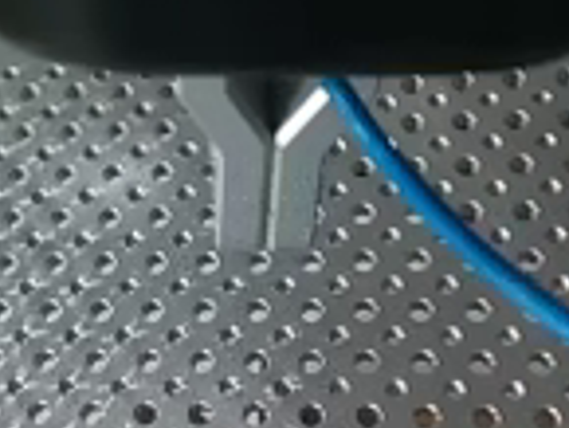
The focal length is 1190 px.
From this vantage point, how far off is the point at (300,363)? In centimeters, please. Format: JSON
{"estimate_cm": 43.9}
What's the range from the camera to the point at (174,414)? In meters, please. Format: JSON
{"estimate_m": 0.432}
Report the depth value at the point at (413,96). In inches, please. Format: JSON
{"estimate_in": 19.1}
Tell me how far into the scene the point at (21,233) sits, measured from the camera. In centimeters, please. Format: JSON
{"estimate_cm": 46.9}
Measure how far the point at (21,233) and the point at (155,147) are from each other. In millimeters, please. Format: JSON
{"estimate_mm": 64}
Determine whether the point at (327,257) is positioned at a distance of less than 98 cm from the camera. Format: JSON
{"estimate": true}
